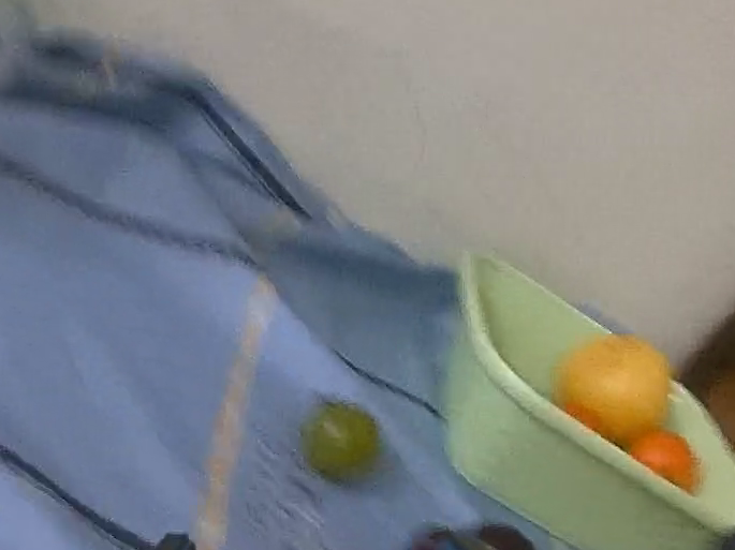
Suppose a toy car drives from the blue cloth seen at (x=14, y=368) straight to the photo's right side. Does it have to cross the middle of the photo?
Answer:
yes
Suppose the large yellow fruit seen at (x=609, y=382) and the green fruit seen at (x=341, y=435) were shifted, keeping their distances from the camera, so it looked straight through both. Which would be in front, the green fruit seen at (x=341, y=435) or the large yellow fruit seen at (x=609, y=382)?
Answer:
the green fruit
